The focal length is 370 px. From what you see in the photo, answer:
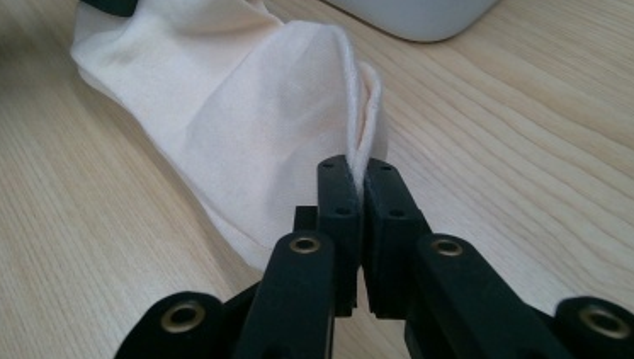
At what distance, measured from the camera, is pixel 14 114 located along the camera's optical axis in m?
0.191

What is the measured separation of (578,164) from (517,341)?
128 millimetres

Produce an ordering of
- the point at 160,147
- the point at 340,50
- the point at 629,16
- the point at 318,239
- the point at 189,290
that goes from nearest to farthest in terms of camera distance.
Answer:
1. the point at 318,239
2. the point at 340,50
3. the point at 189,290
4. the point at 160,147
5. the point at 629,16

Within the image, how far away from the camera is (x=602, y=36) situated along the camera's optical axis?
179 millimetres

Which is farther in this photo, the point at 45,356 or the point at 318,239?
the point at 45,356

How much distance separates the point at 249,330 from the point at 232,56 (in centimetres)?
14.3

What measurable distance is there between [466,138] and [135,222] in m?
0.145

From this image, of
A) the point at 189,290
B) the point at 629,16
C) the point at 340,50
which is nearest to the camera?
the point at 340,50

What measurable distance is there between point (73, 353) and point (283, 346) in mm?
121

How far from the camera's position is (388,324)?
0.125 metres

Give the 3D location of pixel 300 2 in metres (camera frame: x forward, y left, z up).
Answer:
(0.216, 0.010, 0.104)

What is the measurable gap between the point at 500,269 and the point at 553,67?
10.7 centimetres

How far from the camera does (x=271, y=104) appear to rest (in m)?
0.141

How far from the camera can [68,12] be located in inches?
9.04

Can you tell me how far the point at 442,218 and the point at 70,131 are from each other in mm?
179

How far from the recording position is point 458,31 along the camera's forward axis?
0.598 feet

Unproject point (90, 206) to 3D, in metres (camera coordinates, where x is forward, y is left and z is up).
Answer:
(0.161, 0.098, -0.012)

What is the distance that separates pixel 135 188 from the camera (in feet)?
0.536

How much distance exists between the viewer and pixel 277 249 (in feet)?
0.231

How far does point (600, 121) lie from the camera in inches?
6.10

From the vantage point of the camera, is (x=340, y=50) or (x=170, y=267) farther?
(x=170, y=267)

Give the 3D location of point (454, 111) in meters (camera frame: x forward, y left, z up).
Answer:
(0.166, -0.063, 0.031)

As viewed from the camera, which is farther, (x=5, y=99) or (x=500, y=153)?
(x=5, y=99)
